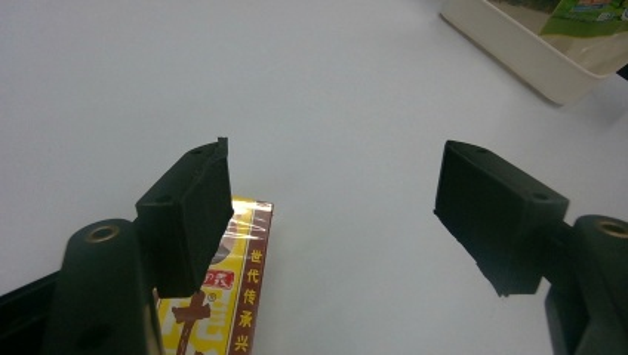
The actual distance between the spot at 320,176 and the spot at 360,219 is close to 1.7 inches.
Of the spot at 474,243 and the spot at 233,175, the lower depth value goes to the spot at 474,243.
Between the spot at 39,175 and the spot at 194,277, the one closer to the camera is the spot at 194,277.
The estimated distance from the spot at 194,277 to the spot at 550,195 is 3.4 inches.
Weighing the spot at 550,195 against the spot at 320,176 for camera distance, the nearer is the spot at 550,195.
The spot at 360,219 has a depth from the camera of 9.2 inches.
